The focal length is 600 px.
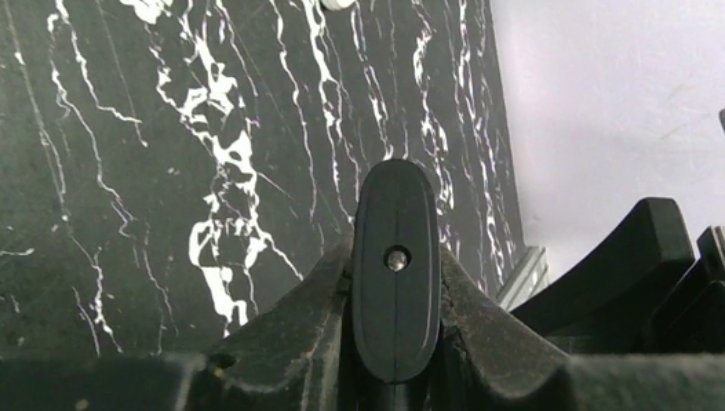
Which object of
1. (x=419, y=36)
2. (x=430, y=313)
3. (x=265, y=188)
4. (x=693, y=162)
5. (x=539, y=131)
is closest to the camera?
(x=430, y=313)

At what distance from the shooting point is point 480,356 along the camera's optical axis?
0.08 meters

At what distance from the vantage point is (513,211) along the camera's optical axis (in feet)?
2.44

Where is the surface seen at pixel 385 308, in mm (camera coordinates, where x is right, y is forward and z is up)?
(4, 94, -16)

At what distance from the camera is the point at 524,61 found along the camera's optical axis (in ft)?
2.52

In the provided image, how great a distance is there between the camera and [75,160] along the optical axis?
0.759ft

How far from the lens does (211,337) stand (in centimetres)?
28.9

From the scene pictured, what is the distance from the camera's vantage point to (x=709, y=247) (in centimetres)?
15.6

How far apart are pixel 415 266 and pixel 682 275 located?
0.10 metres

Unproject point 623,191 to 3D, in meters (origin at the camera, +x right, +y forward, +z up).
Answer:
(0.342, 0.758, 0.019)

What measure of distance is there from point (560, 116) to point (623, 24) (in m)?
0.14

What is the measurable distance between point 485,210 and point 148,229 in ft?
1.48

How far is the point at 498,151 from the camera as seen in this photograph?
703mm

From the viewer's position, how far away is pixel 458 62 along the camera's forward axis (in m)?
0.60

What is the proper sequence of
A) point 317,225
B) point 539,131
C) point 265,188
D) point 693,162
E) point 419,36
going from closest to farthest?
point 265,188 → point 317,225 → point 419,36 → point 693,162 → point 539,131

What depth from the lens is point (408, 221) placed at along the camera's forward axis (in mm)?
100

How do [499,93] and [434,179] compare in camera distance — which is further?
[499,93]

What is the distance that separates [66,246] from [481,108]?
50.7 cm

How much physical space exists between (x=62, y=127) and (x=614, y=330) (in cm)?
20.6

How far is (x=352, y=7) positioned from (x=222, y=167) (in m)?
0.18

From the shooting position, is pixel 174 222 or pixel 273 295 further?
pixel 273 295

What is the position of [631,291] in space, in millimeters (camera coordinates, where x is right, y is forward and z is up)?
(76, 163, -24)

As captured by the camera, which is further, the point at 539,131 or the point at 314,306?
the point at 539,131
